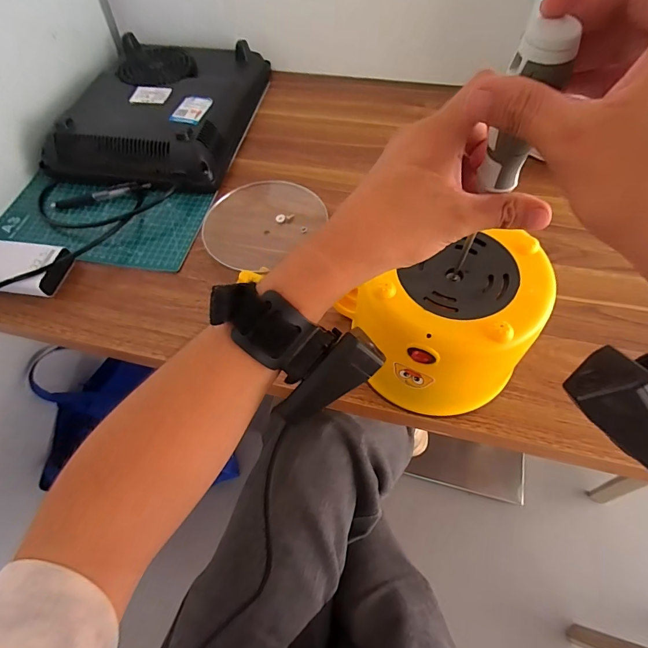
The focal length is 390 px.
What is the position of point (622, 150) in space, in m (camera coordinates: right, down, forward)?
(0.107, -0.062, 0.138)

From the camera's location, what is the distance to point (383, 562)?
0.460 m

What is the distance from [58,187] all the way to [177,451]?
21.61 inches

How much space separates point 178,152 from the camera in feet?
1.759

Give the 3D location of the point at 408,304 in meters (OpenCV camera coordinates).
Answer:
(0.066, -0.015, 0.299)

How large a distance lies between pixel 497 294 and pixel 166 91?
0.585 meters

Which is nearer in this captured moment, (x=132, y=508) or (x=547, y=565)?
(x=132, y=508)

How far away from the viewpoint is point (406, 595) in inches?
16.98

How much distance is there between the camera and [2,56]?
1.781 feet

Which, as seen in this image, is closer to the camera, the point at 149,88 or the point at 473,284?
the point at 473,284

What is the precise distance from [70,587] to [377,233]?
23.8cm

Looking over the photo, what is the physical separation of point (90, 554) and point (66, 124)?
0.593m

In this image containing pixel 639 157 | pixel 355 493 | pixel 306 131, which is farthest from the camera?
pixel 306 131

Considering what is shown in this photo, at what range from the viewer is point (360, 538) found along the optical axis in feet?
1.541

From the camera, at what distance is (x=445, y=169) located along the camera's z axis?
206 millimetres

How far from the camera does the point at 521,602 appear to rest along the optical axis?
0.917 metres

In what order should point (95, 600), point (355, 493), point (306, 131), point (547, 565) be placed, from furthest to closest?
point (547, 565)
point (306, 131)
point (355, 493)
point (95, 600)

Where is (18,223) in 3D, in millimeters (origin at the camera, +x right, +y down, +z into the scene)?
(-429, -141, 543)

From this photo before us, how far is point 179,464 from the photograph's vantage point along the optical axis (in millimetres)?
217

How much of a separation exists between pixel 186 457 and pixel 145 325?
11.40 inches

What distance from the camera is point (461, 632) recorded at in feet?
3.076

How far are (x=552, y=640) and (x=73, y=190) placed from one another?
4.300 feet

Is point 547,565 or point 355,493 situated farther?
point 547,565
